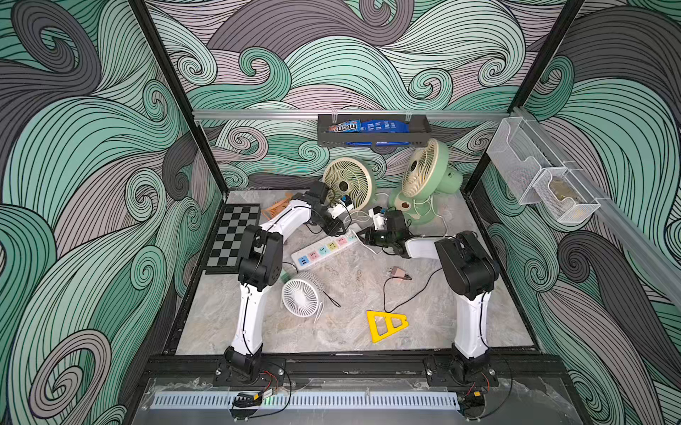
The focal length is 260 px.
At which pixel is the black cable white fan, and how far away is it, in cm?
(302, 293), 79.6 cm
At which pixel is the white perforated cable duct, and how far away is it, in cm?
(217, 400), 70.9 cm
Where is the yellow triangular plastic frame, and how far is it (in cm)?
(376, 336), 80.7 cm
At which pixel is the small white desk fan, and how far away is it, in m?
(302, 294), 0.798 m
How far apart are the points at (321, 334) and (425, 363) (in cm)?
31.9
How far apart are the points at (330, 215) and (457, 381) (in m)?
0.608
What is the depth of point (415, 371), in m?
0.757
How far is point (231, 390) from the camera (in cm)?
72.4
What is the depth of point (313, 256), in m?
0.971
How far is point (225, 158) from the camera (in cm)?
114.9
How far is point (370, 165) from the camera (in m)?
1.167
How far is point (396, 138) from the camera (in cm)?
91.7
